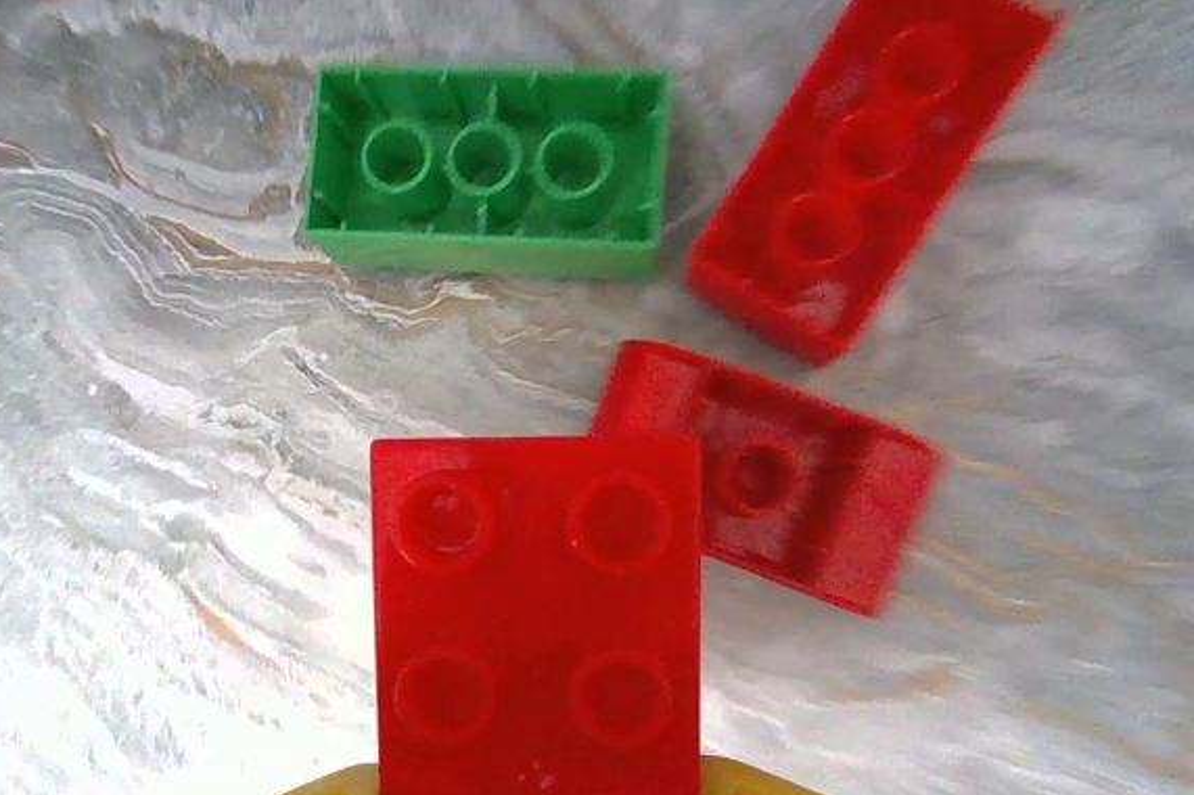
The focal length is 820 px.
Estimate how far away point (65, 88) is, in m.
0.179
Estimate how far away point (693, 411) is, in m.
0.142
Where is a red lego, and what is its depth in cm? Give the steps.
Location: (814, 486)
Opposite edges: (598, 412), (910, 533)
Size in pixels = √((910 − 598)² + (533 − 412)²) = 335 px
True size ≈ 5.8 cm
Distance = focal length × true size ÷ size in pixels = 820 × 5.8 ÷ 335 = 14.2 cm
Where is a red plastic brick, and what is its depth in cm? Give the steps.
Location: (881, 130)
Opposite edges: (794, 98), (946, 197)
Size in pixels = √((946 − 794)² + (197 − 98)²) = 181 px
True size ≈ 3.0 cm
Distance = focal length × true size ÷ size in pixels = 820 × 3.0 ÷ 181 = 13.6 cm
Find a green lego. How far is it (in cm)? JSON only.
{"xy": [486, 168], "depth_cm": 15.1}
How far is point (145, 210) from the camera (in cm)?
17.6
